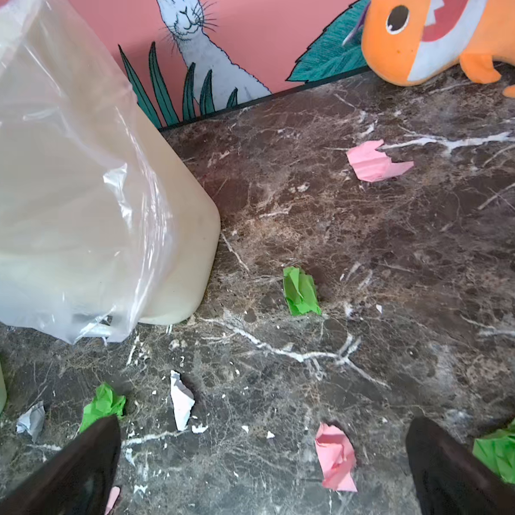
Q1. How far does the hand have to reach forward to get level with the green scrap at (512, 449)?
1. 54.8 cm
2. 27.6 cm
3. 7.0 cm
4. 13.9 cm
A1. 3

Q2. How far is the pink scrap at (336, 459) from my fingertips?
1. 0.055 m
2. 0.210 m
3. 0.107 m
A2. 2

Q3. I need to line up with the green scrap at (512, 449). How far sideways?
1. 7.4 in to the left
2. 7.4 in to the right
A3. 2

